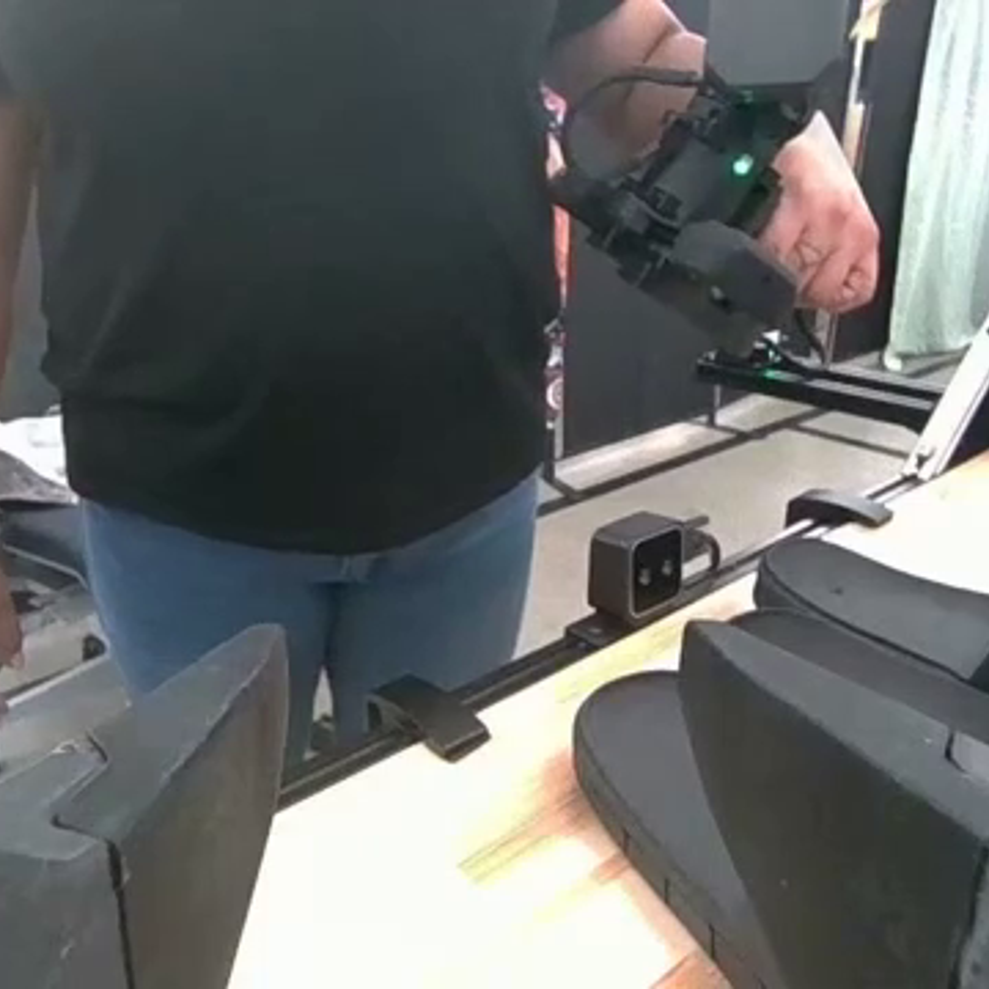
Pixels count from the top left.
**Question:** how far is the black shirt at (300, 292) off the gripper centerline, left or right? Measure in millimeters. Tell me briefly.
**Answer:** Just about 66 mm left.

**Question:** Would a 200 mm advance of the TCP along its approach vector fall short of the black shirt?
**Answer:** Yes

